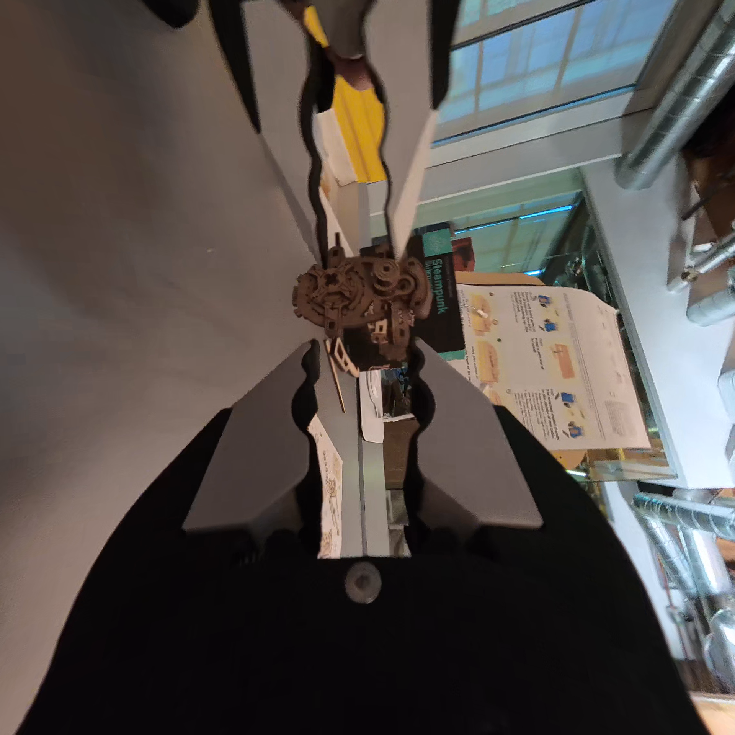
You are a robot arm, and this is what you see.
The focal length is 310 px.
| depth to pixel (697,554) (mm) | 2467 |
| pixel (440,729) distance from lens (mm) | 37 |
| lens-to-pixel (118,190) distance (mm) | 147 |
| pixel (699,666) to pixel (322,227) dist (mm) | 4811 |
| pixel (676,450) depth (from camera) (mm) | 2228 |
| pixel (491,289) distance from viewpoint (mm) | 539 |
